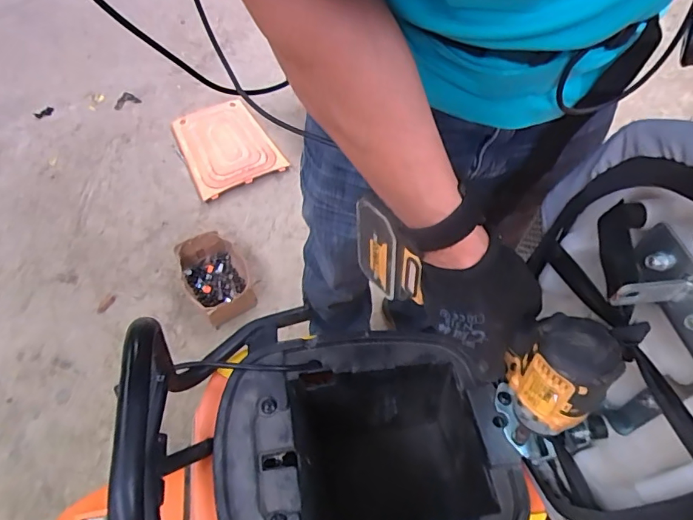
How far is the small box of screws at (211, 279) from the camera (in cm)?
122.0
